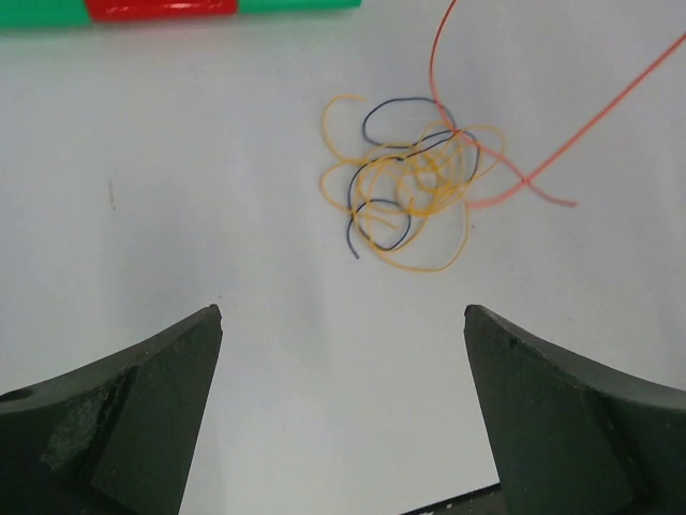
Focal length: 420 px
Work out how far the spot at pixel (476,483) is from the camera's viewpoint.
391 millimetres
Give the depth of the spot at pixel (411,205) relative to the camera.
417 millimetres
How much distance separates the camera from the spot at pixel (393,467)?
375 millimetres
Along the viewing direction, how far away is the spot at pixel (416,135)?
431 millimetres
Given 320 millimetres, is the spot at pixel (319,76) nearer the camera than that?
no
Camera-to-spot at pixel (177,112) range?
375 millimetres
Distance of the spot at pixel (254,93) from the lens?
395 millimetres
Estimate, in the real 3D scene, the distance from the spot at pixel (393,467) to the spot at pixel (476,483).
85 millimetres
